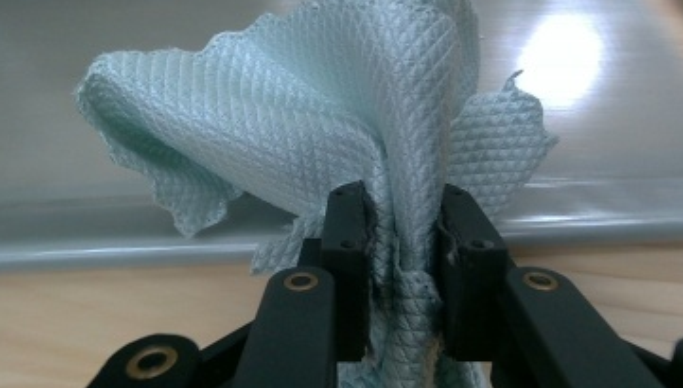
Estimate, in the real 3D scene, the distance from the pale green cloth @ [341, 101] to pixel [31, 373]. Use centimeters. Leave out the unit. 11.1
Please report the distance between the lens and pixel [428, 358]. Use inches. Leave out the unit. 3.0
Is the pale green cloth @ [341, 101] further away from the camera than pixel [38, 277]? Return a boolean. False
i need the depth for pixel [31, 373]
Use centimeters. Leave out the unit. 11.5
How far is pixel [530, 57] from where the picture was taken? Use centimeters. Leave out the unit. 16.8
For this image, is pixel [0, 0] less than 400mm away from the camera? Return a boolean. True
